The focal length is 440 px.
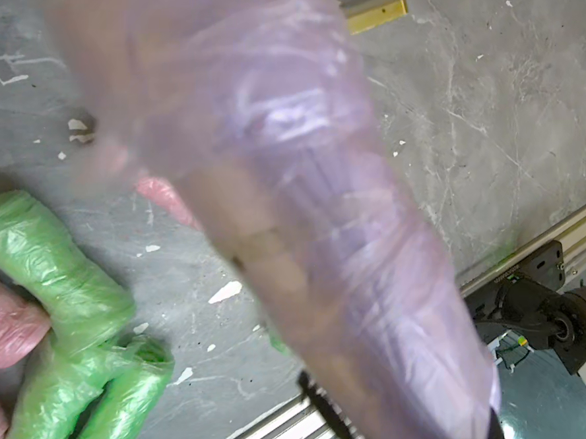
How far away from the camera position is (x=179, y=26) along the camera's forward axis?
67mm

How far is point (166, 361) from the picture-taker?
15.23 inches

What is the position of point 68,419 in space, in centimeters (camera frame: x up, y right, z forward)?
(-12.1, -13.7, 36.0)

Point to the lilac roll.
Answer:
(255,142)

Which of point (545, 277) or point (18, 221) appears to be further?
point (545, 277)

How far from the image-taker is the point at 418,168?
439 mm

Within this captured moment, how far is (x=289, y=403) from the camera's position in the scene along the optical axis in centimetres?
45.9

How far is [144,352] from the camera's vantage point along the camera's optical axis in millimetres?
385

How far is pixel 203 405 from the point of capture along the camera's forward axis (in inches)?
16.91

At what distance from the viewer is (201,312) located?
40.8cm

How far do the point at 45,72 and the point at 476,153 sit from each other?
0.37 metres

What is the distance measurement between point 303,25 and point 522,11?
0.48 meters

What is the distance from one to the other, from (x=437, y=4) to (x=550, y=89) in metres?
0.19

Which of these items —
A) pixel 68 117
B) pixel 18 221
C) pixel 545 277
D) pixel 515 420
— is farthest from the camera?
pixel 515 420

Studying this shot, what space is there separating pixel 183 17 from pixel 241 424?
0.43m

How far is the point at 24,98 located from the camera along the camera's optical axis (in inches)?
13.23

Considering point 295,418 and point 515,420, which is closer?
point 295,418

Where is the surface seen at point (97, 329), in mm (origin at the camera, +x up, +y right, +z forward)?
(-65, -118, 347)
